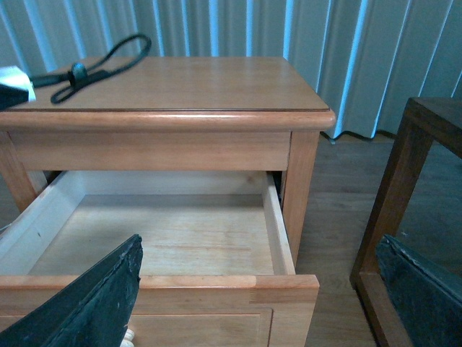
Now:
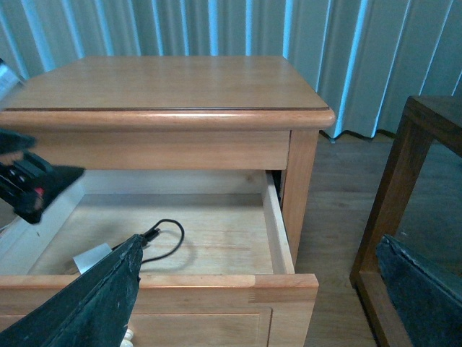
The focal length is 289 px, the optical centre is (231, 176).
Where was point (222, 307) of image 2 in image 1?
[223, 308]
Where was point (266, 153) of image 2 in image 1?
[266, 154]
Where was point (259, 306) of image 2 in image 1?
[260, 306]
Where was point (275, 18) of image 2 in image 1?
[275, 19]
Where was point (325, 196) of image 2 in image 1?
[326, 197]
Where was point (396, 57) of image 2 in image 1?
[396, 58]
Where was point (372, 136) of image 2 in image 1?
[371, 136]
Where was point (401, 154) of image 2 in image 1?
[401, 155]
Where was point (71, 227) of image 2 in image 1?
[72, 227]
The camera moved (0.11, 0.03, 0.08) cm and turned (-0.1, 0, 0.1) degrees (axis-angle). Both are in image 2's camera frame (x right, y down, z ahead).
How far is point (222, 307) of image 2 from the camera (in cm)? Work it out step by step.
Same point in image 1: (223, 308)
Lens distortion: small
Without the rotation = (223, 308) rotated by (0.1, 0, -0.1) degrees = (223, 307)
Parallax in x = 223 - 222 = 1 px, too small to triangulate
Depth ~ 26.6 cm
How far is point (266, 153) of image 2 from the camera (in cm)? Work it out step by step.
Same point in image 1: (266, 154)
Lens distortion: small
Without the rotation = (266, 154) rotated by (0.1, 0, -0.1) degrees = (266, 153)
Parallax in x = 266 - 266 = 0 px, too small to triangulate
Depth ~ 39.7 cm
